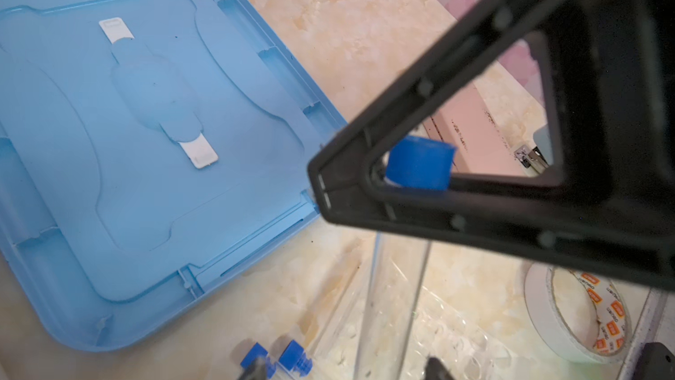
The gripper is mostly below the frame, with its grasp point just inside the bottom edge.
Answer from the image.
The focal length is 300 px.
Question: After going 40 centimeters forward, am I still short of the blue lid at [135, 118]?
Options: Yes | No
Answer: No

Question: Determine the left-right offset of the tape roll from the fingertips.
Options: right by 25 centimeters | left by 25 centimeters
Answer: right by 25 centimeters

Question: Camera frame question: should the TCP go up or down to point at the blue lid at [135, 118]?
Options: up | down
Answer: up

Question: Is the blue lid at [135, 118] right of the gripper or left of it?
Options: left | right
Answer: left

